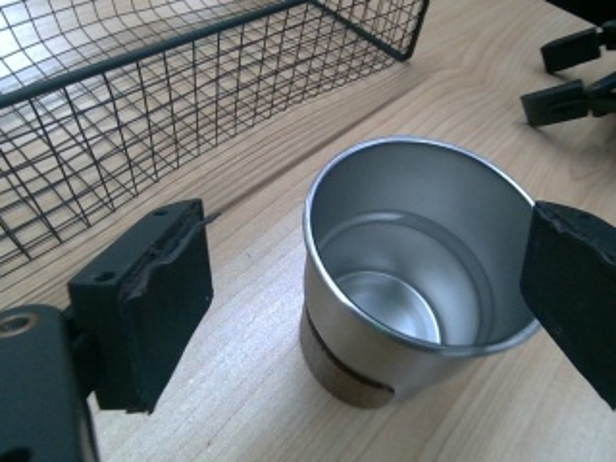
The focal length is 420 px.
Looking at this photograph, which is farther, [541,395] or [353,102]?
[353,102]

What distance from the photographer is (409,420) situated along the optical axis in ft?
0.558

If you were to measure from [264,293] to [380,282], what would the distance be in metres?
0.054

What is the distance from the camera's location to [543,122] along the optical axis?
0.923 feet

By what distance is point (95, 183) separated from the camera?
0.225 m

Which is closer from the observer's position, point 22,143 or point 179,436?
point 179,436

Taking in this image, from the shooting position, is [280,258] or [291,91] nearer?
[280,258]

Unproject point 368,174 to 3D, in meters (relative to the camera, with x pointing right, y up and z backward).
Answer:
(0.023, 0.021, -0.154)

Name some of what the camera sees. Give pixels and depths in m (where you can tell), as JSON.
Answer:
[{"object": "black wire basket", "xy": [77, 126]}, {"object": "cup", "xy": [414, 270], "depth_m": 0.187}]

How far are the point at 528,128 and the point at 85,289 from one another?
1.008 ft

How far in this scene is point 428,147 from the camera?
0.485 ft

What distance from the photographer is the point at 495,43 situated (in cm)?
35.6

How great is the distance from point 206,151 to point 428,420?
0.183 m

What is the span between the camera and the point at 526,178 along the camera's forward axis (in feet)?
0.856

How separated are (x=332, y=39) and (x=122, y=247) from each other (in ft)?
0.961

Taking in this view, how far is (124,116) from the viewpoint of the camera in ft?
0.844

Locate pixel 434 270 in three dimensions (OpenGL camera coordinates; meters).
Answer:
(0.056, -0.017, -0.181)

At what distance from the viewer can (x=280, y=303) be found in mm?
197
